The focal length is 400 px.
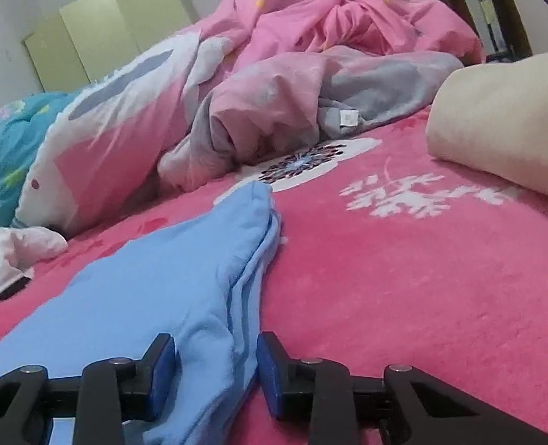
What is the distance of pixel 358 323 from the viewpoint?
0.480 ft

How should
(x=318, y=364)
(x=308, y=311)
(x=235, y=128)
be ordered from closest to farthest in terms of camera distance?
(x=318, y=364), (x=308, y=311), (x=235, y=128)

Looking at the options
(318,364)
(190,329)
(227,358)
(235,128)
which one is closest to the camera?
(318,364)

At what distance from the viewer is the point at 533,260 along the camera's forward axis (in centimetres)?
13.2

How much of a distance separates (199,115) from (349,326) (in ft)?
1.81

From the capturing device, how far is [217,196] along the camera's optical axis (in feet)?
1.93

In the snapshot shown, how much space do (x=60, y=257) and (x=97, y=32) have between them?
6.427 feet

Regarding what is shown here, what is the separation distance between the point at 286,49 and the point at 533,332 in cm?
82.4

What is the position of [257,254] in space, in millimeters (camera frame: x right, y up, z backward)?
(-9, -17, -221)

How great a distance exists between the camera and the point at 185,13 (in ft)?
6.86

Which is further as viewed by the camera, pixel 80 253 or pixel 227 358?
pixel 80 253

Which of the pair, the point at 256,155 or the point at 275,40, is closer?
the point at 256,155

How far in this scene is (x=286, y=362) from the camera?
0.334 ft

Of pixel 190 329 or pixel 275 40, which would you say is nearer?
pixel 190 329

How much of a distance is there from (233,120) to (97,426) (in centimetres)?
55.7

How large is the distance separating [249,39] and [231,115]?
0.36m

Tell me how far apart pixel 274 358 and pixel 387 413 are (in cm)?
3.6

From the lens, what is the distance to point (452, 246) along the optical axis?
17.3cm

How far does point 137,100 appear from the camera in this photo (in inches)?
27.52

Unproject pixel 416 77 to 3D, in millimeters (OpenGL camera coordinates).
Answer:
(243, 242, -620)

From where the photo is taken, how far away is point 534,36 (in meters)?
1.52

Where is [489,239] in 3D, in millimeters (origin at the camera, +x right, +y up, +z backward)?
(97, -6, -163)

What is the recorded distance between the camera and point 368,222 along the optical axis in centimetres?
24.2
